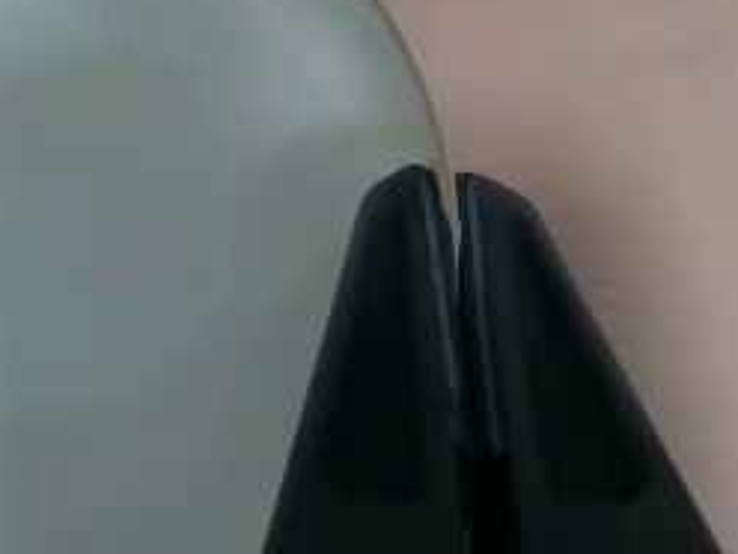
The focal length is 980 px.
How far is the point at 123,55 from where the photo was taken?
0.540 ft

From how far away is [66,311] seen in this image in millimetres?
166

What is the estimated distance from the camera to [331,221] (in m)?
0.16

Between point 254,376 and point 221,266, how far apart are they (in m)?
0.02

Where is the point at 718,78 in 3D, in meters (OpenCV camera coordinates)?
(0.066, -0.038, 0.182)

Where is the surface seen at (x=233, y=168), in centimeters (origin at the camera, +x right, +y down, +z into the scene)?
(-2.2, -1.8, 16.1)

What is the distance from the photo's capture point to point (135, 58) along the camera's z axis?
164 mm

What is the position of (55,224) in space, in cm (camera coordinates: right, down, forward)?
(-5.3, -0.9, 16.7)

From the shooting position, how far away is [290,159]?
159 millimetres

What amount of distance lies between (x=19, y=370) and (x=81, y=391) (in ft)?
0.04

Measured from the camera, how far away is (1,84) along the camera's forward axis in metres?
0.17

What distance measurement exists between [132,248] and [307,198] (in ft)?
0.10

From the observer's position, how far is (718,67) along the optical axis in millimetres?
183

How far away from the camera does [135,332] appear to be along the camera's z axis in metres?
0.16

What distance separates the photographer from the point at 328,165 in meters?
0.16

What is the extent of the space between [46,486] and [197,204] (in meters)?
0.05

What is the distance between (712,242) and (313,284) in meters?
0.07

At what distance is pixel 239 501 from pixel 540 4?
0.11m
